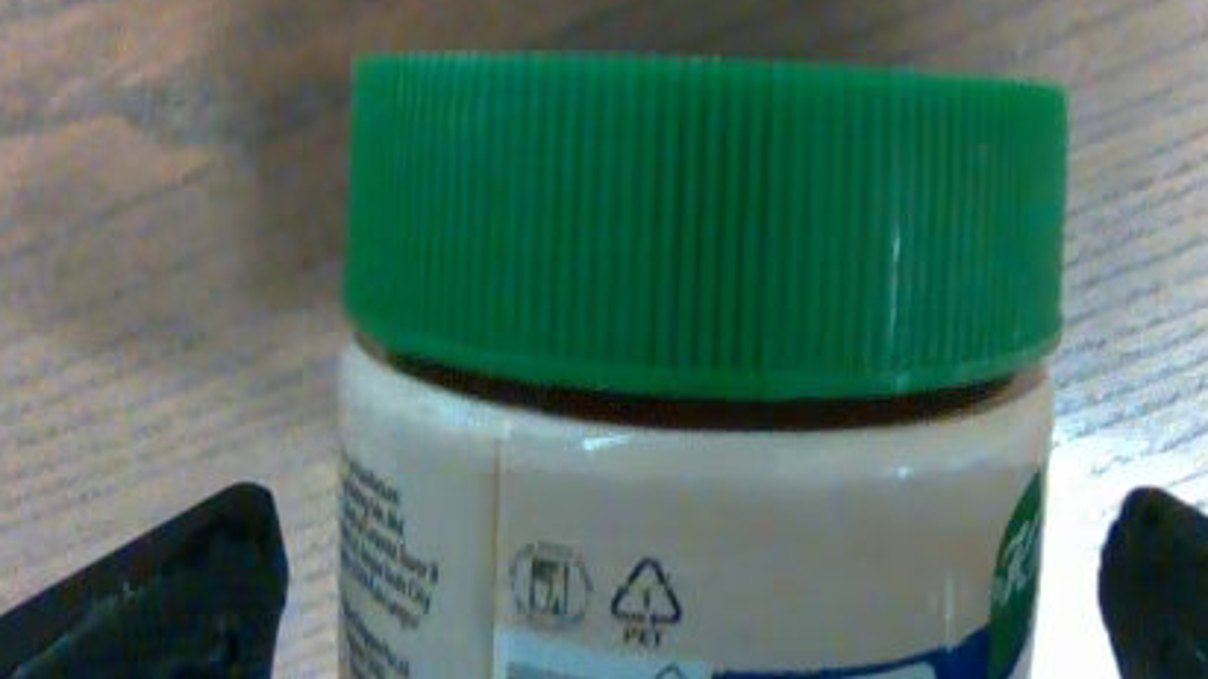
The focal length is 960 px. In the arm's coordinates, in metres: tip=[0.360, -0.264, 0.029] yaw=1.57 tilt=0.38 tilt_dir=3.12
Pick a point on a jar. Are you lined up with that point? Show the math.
Jar: pixel (700, 260)
Spot straight below the gripper: (678, 540)
Error right in the image ≈ 0.001 m
Error up in the image ≈ 0.032 m
Image right, in the arm's axes = (cos(yaw), sin(yaw)) = (cos(1.57), sin(1.57)) = (0.001, 1.000)
Image up, in the arm's axes = (-sin(yaw), cos(yaw)) = (-1.000, 0.001)
Move = error right × image right + error up × image up = 0.001 × (0.001, 1.000) + 0.032 × (-1.000, 0.001) = (-0.032, 0.001) m
Target = tip + move = (0.360, -0.264) + (-0.032, 0.001) = (0.328, -0.263) m
Length of the move = √((-0.032)² + 0.001²) = 0.032 m
Lined up (within 0.02 m)? 0.032 ≥ 0.02, so no
